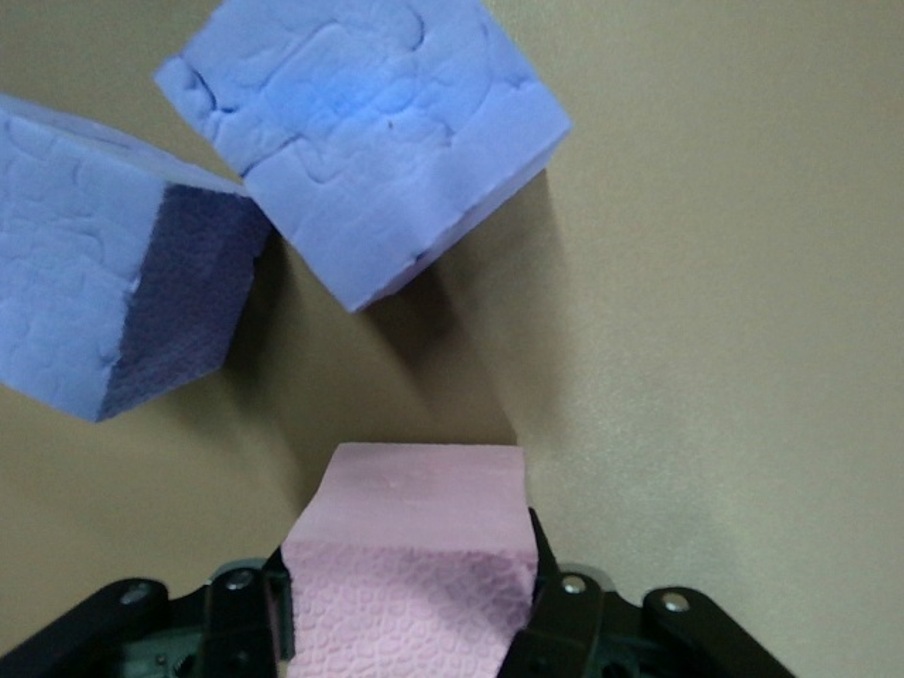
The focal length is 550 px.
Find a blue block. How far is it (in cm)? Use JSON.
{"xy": [130, 247], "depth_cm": 11.5}
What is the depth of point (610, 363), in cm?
17.3
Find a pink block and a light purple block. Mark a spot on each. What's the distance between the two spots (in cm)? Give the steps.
Pink block: at (410, 554), depth ≈ 11.5 cm
Light purple block: at (382, 123), depth ≈ 10.6 cm
Difference across the image ≈ 8.7 cm
Depth difference = 11.5 − 10.6 = 0.9 cm
Total distance = √(difference across the image² + depth difference²) = √(8.7² + 0.9²) = 8.7 cm
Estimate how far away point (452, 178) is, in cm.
10.7
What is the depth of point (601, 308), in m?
0.170
